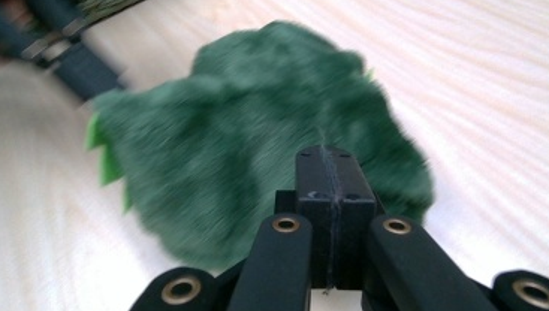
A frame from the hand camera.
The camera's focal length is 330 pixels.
the spot at pixel x=252, y=3 distance from viewpoint - 30.4 cm.
measured depth of the spot at pixel x=2, y=163 - 24.3 cm.
camera depth of the spot at pixel x=480, y=157 - 18.5 cm.
nearer the camera, the spot at pixel x=47, y=275 or the spot at pixel x=524, y=222 - The spot at pixel x=524, y=222.
